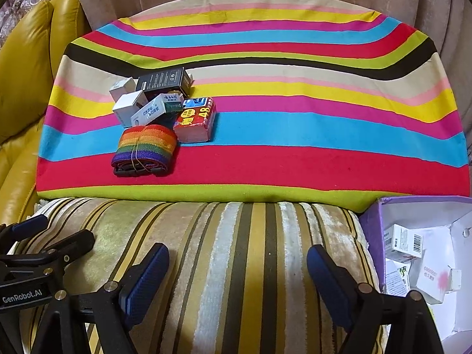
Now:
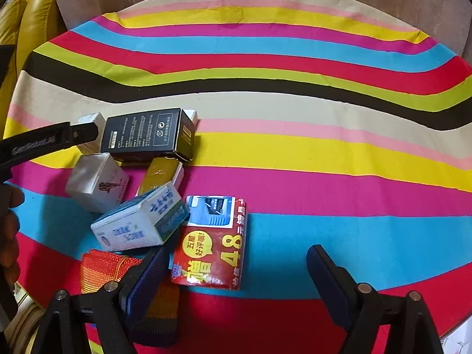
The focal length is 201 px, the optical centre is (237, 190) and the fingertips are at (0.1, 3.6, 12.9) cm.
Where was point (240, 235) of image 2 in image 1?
[209, 108]
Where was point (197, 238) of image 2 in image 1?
[188, 111]
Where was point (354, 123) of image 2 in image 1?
[296, 74]
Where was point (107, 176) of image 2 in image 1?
[140, 101]
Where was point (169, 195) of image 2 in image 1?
[176, 94]
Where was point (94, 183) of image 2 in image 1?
[133, 102]
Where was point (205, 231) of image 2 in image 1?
[192, 109]
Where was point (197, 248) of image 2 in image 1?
[187, 114]
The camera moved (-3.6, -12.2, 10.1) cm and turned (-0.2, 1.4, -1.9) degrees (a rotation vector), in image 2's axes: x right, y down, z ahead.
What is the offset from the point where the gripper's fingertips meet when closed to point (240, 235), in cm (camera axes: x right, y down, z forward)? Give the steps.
Same point in image 1: (209, 108)
Lens distortion: too large to triangulate
Depth ≈ 11.4 cm
Right of the camera = (x - centre x) × depth / focal length = (240 - 237) × 11.4 / 201 = 0.2 cm
Down from the camera = (y - centre y) × depth / focal length = (235 - 190) × 11.4 / 201 = 2.6 cm
From the fingertips = (right, down, depth) - fingertips = (0.2, 2.6, 11.4) - (0.1, 3.6, 12.9) = (0.1, -1.0, -1.5) cm
Is that point where the fingertips would close? maybe
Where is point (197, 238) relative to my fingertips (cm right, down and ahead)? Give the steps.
Same point in image 1: (188, 111)
Lens distortion: too large to triangulate
Depth ≈ 11.3 cm
Right of the camera = (x - centre x) × depth / focal length = (197 - 237) × 11.3 / 201 = -2.2 cm
Down from the camera = (y - centre y) × depth / focal length = (238 - 190) × 11.3 / 201 = 2.7 cm
From the fingertips = (right, down, depth) - fingertips = (-2.2, 2.7, 11.3) - (0.1, 3.6, 12.9) = (-2.3, -0.9, -1.6) cm
Is that point where the fingertips would close? maybe
